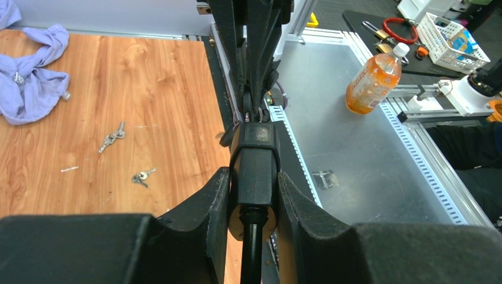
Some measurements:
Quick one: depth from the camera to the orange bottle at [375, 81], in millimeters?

about 632 mm

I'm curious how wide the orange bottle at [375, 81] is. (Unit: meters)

about 0.093 m

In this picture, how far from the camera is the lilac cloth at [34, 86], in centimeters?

about 49.0 cm

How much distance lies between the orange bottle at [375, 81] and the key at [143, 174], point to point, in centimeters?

about 57.2 cm

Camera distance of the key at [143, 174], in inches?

about 18.6 in

